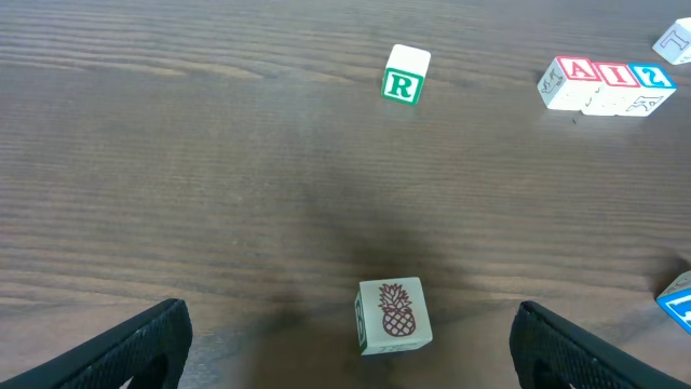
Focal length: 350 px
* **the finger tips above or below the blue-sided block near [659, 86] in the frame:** below
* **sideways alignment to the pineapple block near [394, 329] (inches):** right by 0.8
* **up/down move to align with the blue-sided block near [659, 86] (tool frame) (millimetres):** up by 29
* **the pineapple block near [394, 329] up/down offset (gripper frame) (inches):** down by 2.0
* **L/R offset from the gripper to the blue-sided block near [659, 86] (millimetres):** right by 241
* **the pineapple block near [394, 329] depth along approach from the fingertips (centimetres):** 4.3
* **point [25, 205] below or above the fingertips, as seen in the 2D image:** above
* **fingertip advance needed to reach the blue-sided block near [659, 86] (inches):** 8.2
